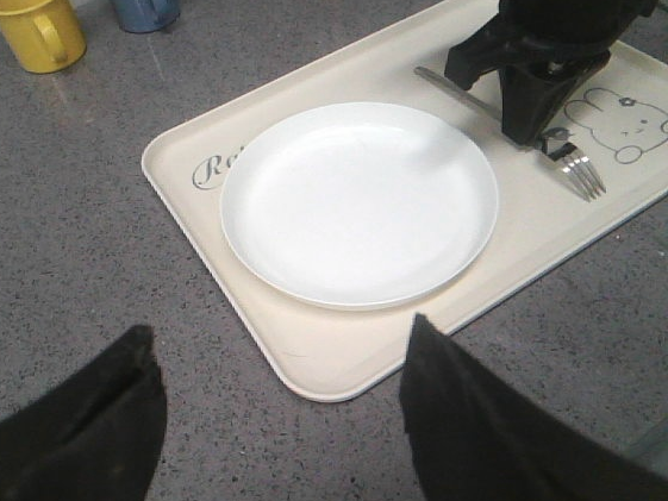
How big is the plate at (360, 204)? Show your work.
Actual span ≈ 18.2 cm
Edge pixels: (220, 205), (498, 205)
Span in the image = 498 - 220 = 278 px
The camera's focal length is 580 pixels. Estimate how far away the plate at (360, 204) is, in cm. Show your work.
Distance = focal length × actual span / span in the image = 580 × 18.2 / 278 = 38.0 cm
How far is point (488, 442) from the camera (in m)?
0.081
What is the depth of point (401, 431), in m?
0.305
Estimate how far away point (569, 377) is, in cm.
31.5
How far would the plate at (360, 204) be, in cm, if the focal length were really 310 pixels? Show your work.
Distance = focal length × actual span / span in the image = 310 × 18.2 / 278 = 20.3 cm
